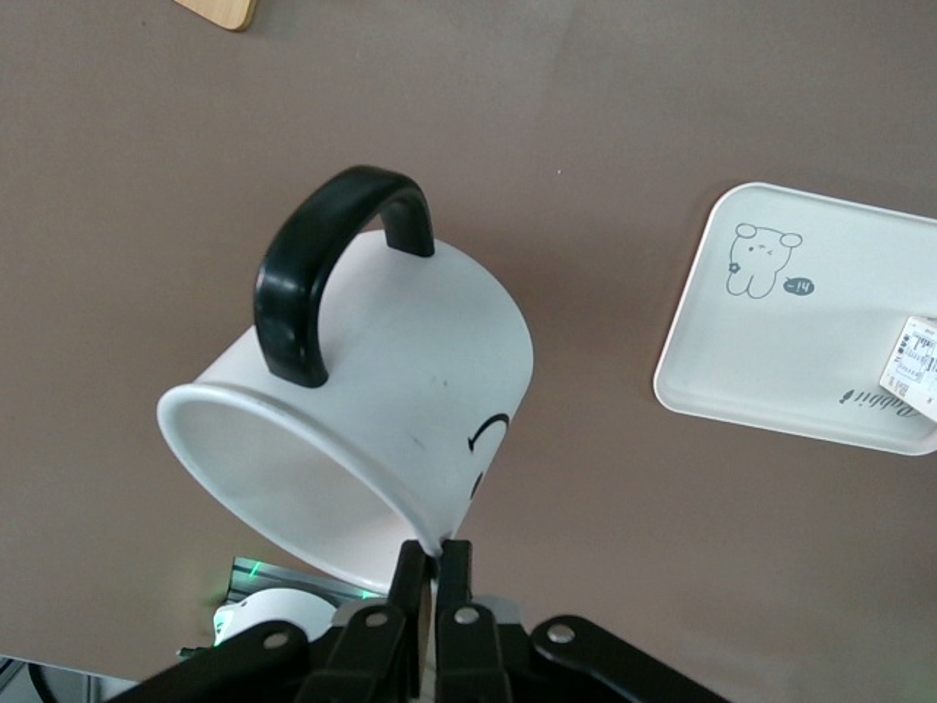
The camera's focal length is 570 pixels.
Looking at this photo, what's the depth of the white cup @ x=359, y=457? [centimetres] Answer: 13.0 centimetres
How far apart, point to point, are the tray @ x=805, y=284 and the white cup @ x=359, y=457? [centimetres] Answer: 50.4 centimetres
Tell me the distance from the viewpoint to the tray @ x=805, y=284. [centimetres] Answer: 50.5 centimetres
